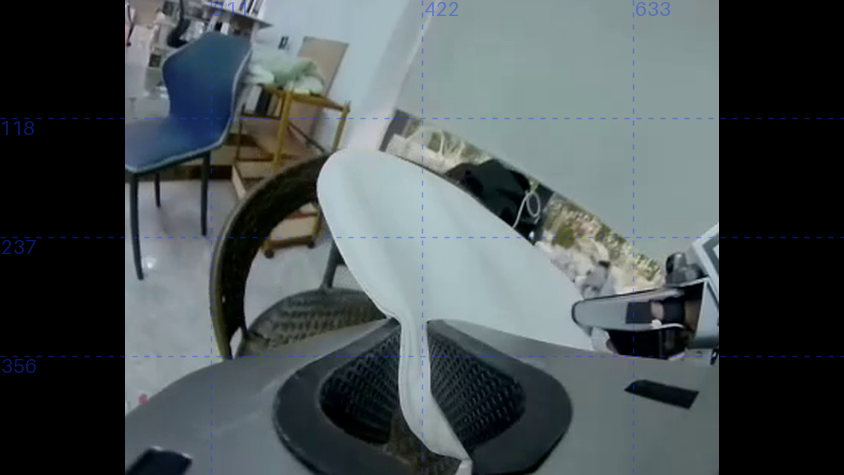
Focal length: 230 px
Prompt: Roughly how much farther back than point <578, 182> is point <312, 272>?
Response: 149 millimetres.

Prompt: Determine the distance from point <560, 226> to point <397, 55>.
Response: 1221 millimetres.

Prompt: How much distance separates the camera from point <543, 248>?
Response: 907 millimetres.

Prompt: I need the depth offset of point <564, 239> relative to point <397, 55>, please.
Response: 206 millimetres.

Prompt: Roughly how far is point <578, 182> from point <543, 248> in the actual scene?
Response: 297 millimetres.

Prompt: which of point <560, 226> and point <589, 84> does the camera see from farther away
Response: Point <560, 226>.

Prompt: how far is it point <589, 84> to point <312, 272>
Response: 1357 millimetres.

